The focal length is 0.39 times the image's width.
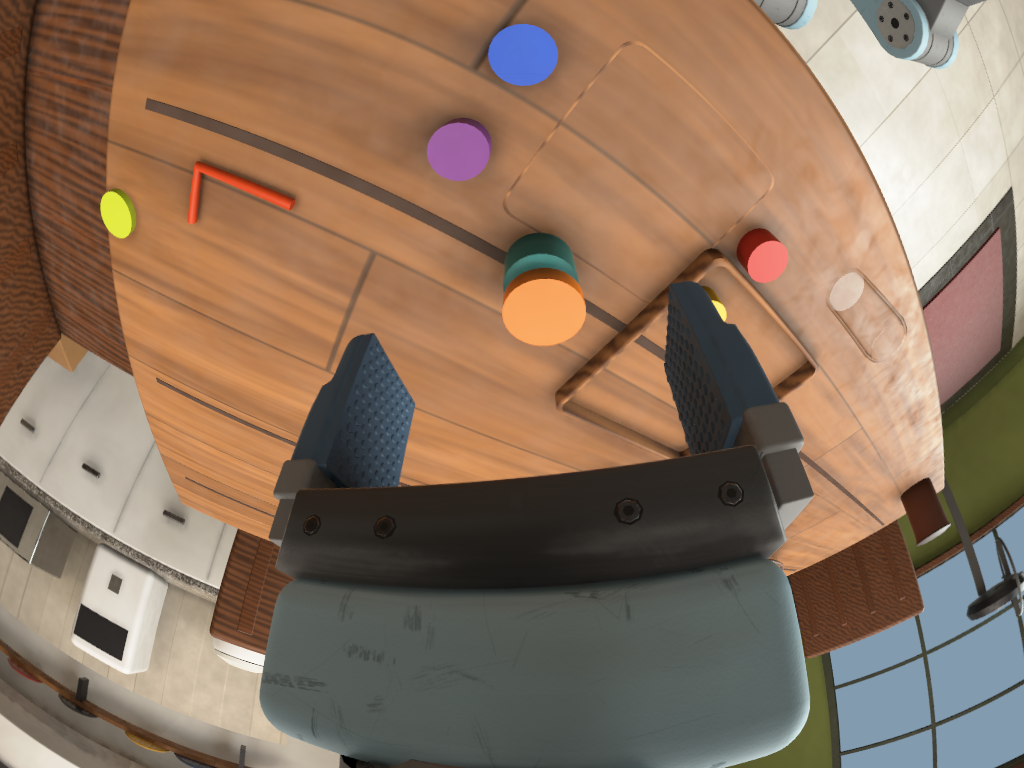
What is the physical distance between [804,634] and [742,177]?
2070 mm

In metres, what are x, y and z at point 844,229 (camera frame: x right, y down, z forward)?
(0.240, -0.111, 0.199)

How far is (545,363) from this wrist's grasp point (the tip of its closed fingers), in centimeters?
17.7

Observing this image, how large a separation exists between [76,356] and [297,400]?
1987 millimetres

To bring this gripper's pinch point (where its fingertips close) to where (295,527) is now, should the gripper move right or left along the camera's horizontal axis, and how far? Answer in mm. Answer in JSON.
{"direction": "left", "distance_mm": 50}

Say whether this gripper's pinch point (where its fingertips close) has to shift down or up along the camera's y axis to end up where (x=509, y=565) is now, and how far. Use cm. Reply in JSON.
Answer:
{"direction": "down", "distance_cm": 4.0}

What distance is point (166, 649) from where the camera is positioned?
1230mm

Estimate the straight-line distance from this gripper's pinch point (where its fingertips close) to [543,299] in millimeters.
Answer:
93

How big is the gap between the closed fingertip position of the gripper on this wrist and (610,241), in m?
0.14

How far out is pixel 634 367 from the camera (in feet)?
1.01

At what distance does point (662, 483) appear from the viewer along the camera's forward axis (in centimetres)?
6.1

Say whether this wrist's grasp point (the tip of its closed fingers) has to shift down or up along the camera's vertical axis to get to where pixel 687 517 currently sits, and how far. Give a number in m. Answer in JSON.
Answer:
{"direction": "down", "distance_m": 0.033}

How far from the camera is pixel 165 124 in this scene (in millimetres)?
148

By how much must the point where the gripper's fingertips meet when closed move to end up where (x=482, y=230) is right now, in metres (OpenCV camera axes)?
(-0.022, -0.081, 0.096)

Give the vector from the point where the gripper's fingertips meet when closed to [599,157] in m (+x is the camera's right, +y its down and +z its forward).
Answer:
(0.044, -0.113, 0.059)

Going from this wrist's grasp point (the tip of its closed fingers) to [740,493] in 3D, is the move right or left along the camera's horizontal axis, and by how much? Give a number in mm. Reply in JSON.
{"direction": "right", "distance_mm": 33}

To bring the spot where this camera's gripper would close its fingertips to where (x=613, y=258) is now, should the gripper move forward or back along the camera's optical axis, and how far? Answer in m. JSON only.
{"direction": "forward", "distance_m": 0.107}

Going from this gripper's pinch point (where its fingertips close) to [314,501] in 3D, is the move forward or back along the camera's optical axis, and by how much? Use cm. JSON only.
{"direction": "back", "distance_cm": 5.7}

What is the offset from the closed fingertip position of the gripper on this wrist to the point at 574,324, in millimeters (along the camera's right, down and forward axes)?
(32, -23, 97)

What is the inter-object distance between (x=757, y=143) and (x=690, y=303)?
0.545 feet
